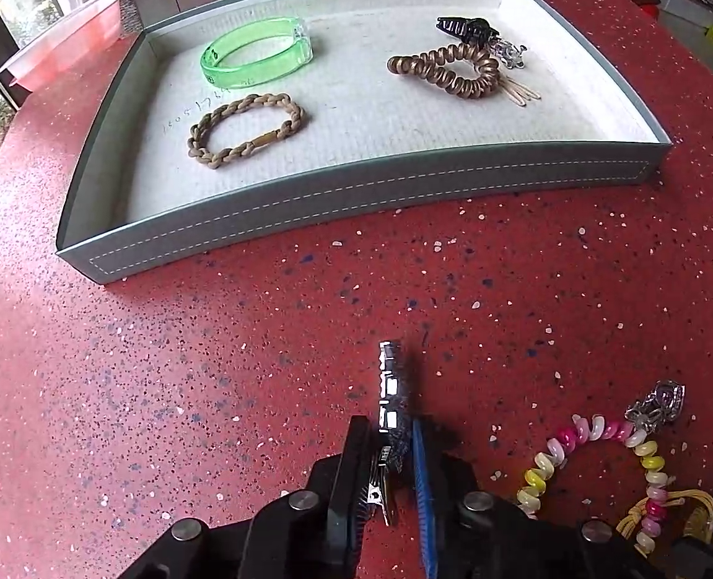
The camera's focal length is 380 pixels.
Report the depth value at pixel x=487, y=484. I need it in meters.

About 0.127m

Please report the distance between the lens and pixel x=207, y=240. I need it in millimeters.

About 168mm

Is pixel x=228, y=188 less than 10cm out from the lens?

No

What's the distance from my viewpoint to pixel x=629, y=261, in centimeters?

About 16.2cm

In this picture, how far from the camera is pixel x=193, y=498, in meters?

About 0.133m

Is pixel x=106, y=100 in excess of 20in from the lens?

No

